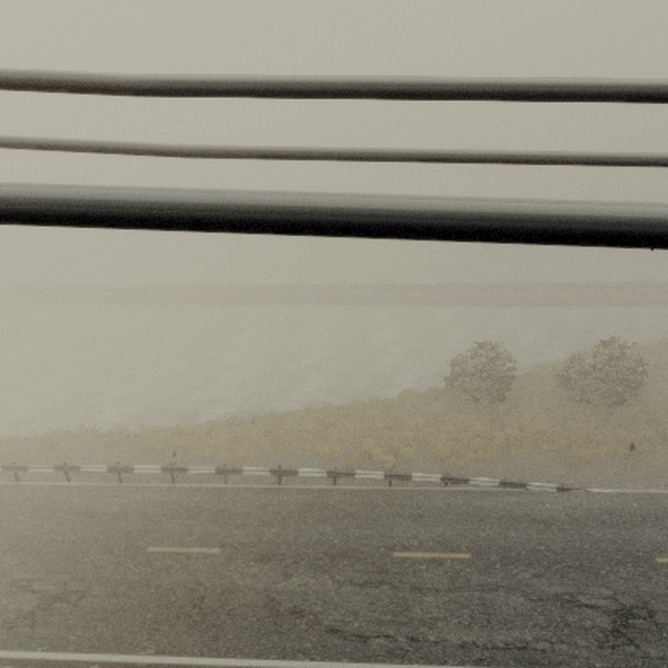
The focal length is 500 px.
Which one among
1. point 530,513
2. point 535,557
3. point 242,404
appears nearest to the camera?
point 535,557

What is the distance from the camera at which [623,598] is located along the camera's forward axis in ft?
44.0

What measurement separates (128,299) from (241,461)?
104 feet

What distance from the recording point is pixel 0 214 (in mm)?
955

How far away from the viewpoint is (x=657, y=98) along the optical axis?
2132 mm

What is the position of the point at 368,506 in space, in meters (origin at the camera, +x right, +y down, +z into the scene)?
(1.15, 5.91, 16.72)

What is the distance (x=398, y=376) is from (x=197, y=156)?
27.2 m

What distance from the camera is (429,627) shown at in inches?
476

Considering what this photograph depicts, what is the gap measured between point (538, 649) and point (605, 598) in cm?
284

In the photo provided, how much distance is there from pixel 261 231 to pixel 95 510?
17935mm

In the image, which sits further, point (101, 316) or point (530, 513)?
point (101, 316)

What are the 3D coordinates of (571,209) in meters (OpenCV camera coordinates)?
(0.41, -0.21, 0.99)

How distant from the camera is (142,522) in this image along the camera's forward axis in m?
15.2

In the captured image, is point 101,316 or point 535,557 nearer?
point 535,557

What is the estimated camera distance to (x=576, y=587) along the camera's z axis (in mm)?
13674

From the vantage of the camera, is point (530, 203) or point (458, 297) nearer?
point (530, 203)

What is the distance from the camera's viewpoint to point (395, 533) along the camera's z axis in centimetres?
1539

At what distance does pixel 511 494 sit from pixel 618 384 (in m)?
11.0

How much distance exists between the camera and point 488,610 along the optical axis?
12.7 m

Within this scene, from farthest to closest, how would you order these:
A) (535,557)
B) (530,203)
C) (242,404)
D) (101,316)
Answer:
(101,316)
(242,404)
(535,557)
(530,203)
